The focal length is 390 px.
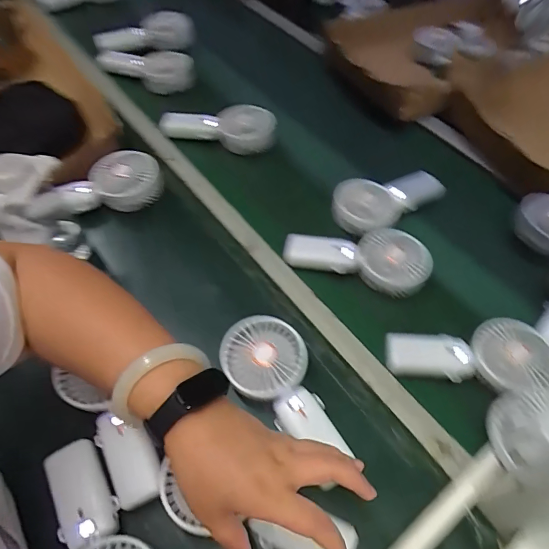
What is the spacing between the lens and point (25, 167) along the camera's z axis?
1.393ft

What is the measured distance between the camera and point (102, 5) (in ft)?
2.943

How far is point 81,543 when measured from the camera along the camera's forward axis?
1.080 feet

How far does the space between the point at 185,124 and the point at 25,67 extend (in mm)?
349

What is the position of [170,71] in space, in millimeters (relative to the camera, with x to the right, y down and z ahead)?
(-175, -343, 710)

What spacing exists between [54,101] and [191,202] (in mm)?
279

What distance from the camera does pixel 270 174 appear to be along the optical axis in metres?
0.721

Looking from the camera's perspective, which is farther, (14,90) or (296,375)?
(14,90)

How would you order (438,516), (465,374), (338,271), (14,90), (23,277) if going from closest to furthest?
(23,277) → (438,516) → (465,374) → (338,271) → (14,90)

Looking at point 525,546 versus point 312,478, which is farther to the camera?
point 525,546

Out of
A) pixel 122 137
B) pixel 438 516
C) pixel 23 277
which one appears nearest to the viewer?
pixel 23 277

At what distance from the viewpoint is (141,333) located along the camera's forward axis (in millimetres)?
312

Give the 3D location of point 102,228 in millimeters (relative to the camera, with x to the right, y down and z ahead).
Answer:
(-232, -60, 549)

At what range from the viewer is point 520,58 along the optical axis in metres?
0.816

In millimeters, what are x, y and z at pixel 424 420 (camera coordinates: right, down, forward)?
(168, 164, 421)

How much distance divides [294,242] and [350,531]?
0.340 meters

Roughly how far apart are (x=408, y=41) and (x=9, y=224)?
93.1 centimetres

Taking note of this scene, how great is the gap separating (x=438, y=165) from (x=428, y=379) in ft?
1.235

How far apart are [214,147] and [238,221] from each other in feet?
0.604

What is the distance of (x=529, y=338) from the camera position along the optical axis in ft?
1.446

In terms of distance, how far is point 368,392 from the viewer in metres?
0.437

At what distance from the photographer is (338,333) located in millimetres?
488

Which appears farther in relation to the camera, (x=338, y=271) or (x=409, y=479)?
(x=338, y=271)
